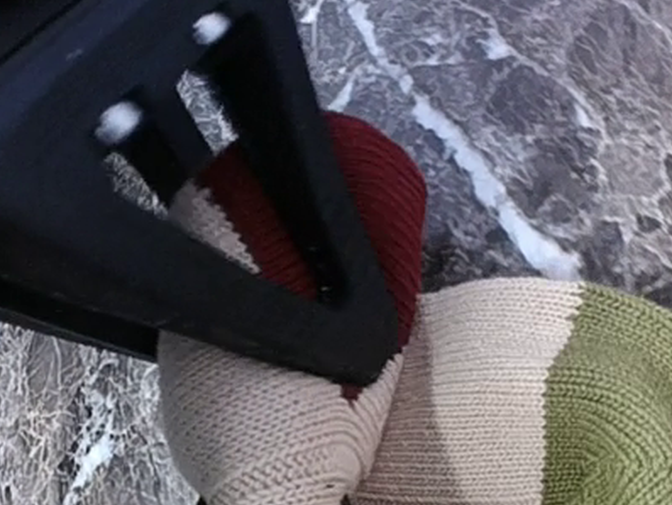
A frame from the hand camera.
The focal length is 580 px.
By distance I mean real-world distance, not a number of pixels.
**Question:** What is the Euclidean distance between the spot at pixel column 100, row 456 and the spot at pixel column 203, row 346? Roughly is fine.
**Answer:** Roughly 82 millimetres

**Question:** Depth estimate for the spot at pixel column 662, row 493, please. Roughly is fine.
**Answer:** Roughly 71 millimetres

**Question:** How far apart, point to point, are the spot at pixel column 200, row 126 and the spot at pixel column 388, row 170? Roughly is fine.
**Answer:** Roughly 100 millimetres

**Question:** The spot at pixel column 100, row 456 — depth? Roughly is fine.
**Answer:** Roughly 142 millimetres

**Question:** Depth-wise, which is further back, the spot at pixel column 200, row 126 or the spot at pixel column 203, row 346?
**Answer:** The spot at pixel column 200, row 126

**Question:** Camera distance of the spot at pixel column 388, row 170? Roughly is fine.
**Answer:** Roughly 99 millimetres

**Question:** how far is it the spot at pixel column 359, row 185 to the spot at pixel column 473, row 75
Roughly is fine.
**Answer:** Roughly 59 millimetres

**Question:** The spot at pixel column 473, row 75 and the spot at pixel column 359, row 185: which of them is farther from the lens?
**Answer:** The spot at pixel column 473, row 75

